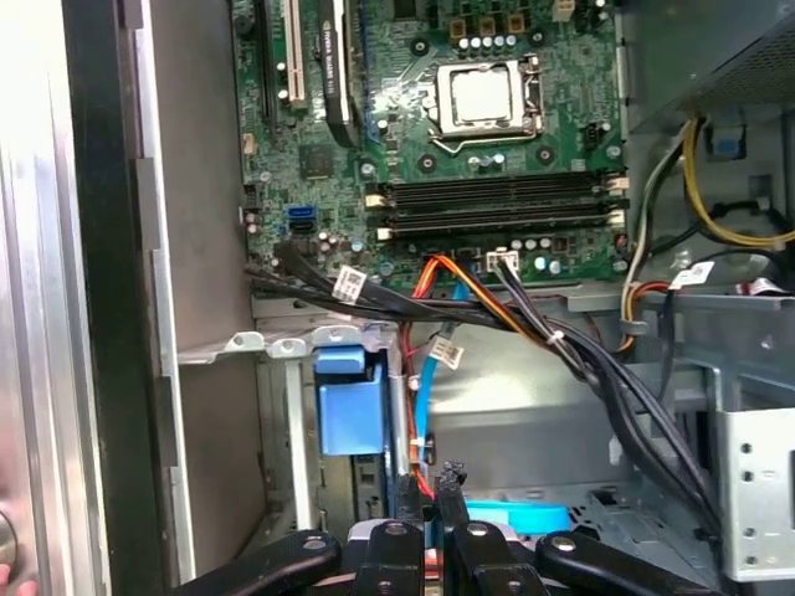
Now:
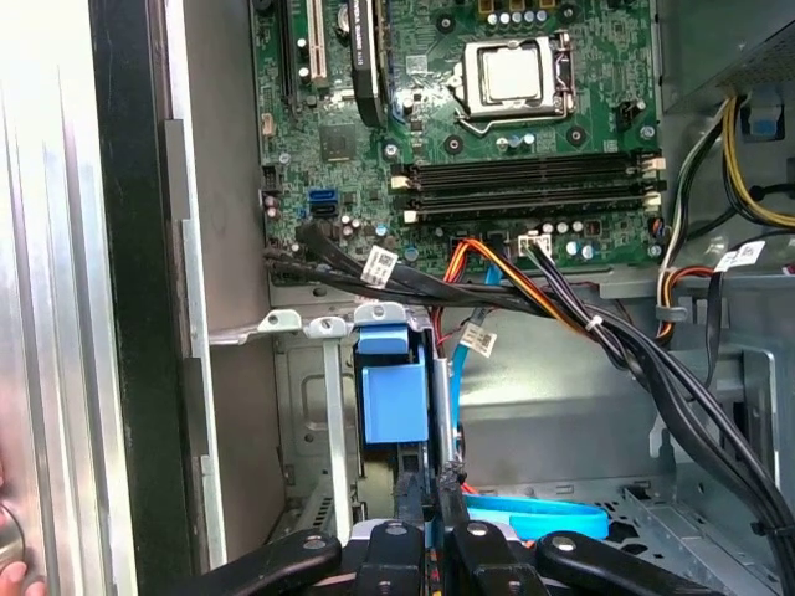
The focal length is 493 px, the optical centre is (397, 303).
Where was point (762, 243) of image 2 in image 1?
[711, 264]
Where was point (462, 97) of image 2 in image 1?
[435, 118]
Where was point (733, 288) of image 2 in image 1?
[684, 306]
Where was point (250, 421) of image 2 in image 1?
[229, 429]
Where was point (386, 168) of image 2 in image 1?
[362, 186]
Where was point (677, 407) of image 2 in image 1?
[626, 421]
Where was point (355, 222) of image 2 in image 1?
[332, 239]
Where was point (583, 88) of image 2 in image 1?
[551, 109]
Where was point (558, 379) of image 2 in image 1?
[529, 387]
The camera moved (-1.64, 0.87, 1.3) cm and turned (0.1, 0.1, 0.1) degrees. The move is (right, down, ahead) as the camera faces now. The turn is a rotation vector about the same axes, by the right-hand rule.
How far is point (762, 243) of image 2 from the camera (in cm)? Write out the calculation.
In image 1: (711, 264)
Lens distortion: small
Corrected for the turn = (711, 264) rotated by (-0.1, -0.1, -0.1) degrees = (710, 264)
Shift in x = 710 - 762 = -52 px
Pixels from centre = 710 - 397 = 313 px
Depth = (focal length × move right - pixels from centre × move ahead) / shift = (493 × (-1.64) - 313 × 1.3) / (-52) = (-808.52 - 406.9) / (-52) = -1215.42 / (-52) = 23.4 cm
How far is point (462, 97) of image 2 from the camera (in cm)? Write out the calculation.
In image 1: (435, 118)
Lens distortion: small
Corrected for the turn = (435, 118) rotated by (-0.1, -0.1, -0.1) degrees = (434, 119)
Shift in x = 434 - 462 = -28 px
Pixels from centre = 434 - 397 = 37 px
Depth = (focal length × move right - pixels from centre × move ahead) / shift = (493 × (-1.64) - 37 × 1.3) / (-28) = (-808.52 - 48.1) / (-28) = -856.62 / (-28) = 30.6 cm
